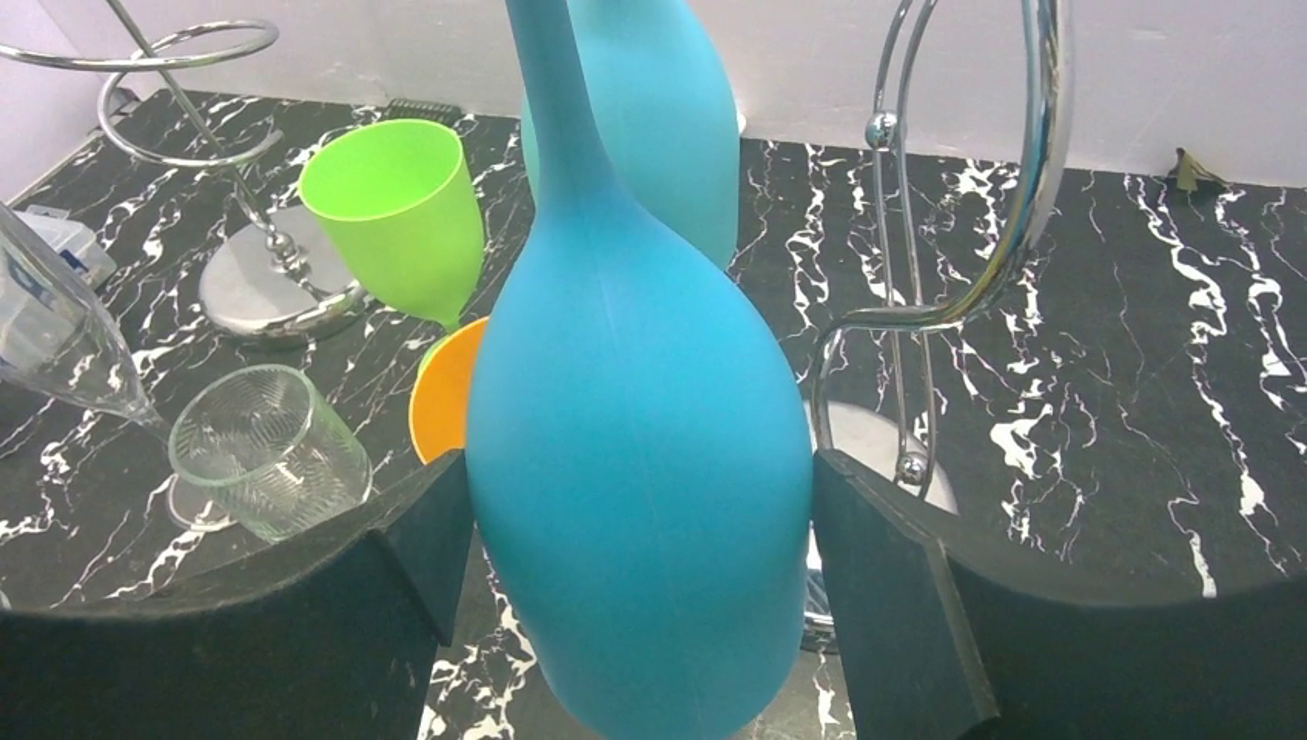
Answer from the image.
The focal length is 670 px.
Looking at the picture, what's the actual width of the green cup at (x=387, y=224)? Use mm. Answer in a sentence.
It measures about 76 millimeters.
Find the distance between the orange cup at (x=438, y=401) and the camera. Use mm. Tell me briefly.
258 millimeters.
